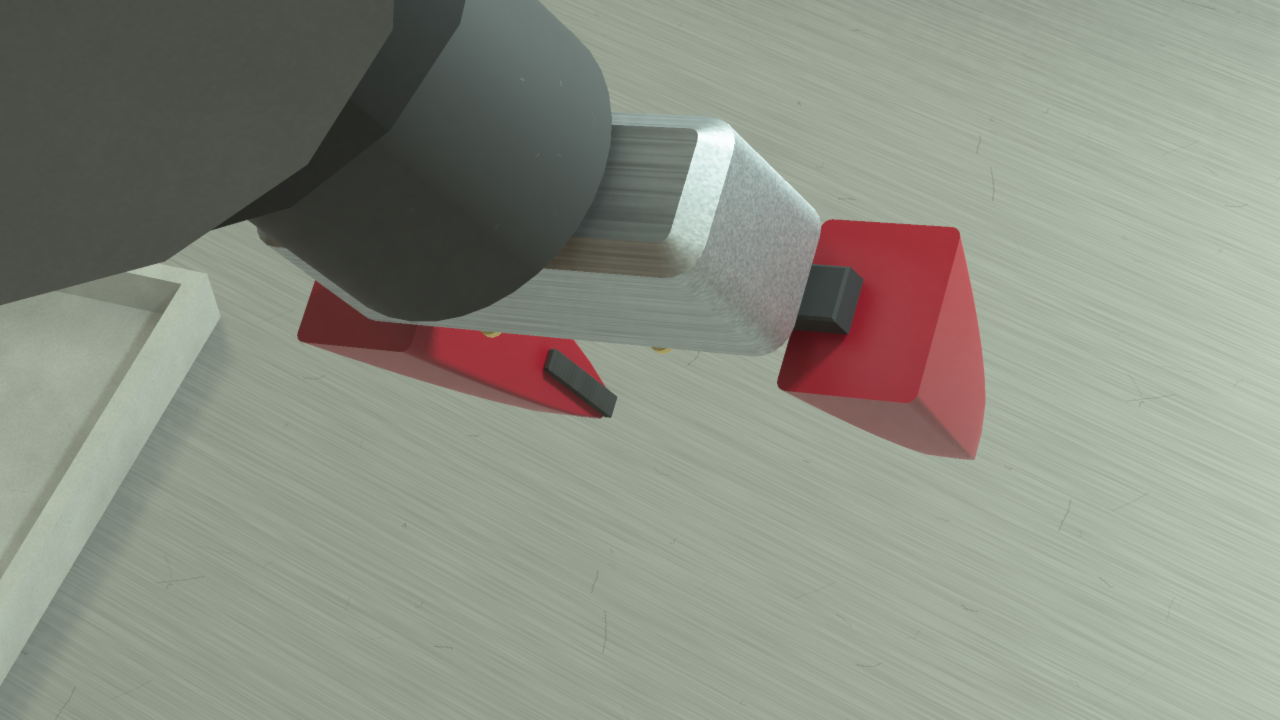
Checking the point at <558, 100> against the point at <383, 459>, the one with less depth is the point at <558, 100>.
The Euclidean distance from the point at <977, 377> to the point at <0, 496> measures 517 mm.
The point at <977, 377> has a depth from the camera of 516 mm.
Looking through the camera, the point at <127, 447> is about 965 mm away.
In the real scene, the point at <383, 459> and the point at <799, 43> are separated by 221 mm, point to point.
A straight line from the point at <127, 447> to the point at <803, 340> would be 511 mm long.
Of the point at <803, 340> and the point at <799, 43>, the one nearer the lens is the point at <803, 340>.
